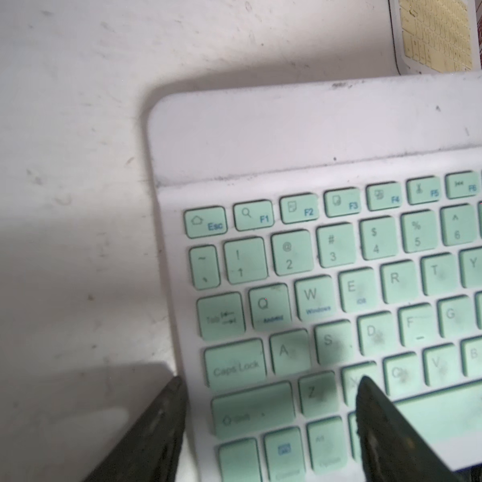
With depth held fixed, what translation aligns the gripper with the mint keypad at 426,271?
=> Adjust 6.0 centimetres to the right and 3.1 centimetres up.
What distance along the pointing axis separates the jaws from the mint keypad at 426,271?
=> 2.3 centimetres along the approach axis.
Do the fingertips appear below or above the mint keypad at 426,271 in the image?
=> In the image, the fingertips are below the mint keypad at 426,271.
